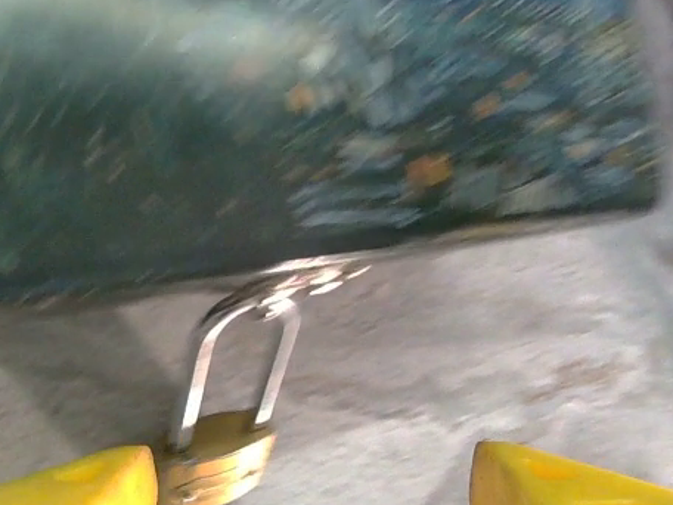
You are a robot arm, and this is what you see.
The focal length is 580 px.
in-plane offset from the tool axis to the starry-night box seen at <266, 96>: 0.6 centimetres to the left / 5.5 centimetres up
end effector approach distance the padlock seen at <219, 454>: 4.0 centimetres
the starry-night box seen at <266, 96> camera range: 9.0 centimetres
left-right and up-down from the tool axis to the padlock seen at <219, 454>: 2.1 centimetres to the left / 3.6 centimetres down
